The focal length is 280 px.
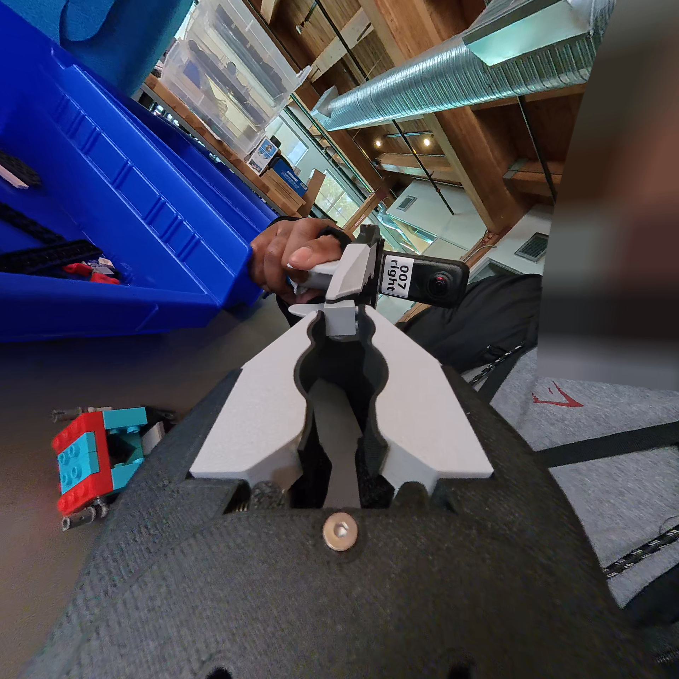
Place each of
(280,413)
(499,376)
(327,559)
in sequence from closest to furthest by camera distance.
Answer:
(327,559)
(280,413)
(499,376)

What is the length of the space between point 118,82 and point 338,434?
1.682ft

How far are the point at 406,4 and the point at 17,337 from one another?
4.027m

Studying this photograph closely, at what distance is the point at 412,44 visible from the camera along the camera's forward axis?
2777 millimetres

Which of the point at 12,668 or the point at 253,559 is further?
the point at 12,668

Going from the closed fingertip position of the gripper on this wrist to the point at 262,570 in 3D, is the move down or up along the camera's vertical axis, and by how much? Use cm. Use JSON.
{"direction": "down", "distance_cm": 5.3}

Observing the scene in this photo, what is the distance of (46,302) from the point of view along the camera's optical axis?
0.125m

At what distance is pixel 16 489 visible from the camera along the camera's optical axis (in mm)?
112

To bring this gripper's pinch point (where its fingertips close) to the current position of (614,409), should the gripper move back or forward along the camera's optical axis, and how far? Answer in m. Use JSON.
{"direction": "forward", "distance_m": 0.095}

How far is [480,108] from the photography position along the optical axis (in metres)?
3.121

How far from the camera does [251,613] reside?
0.136ft

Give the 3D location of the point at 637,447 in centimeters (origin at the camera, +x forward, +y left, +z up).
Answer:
(22.2, -23.2, -8.4)

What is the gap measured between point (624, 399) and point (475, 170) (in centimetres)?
428.1

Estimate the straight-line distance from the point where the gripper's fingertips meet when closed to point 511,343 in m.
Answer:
0.297

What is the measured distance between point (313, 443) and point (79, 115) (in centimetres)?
36.8

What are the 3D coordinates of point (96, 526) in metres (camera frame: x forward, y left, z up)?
(0.121, 0.103, -0.080)

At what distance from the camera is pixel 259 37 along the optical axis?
3.929 feet

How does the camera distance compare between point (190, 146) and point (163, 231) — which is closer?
point (163, 231)

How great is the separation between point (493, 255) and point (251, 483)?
467.9 centimetres

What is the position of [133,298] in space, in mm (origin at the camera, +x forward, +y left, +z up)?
(163, 117, 23)

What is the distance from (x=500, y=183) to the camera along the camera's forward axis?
3.750 metres

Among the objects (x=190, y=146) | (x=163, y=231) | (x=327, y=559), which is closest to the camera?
(x=327, y=559)

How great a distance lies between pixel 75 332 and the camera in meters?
0.151

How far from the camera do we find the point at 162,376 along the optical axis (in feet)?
0.681

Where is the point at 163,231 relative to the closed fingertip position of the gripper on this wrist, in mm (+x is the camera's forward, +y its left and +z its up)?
(91, 150, 76)

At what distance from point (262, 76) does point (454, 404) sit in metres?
1.774
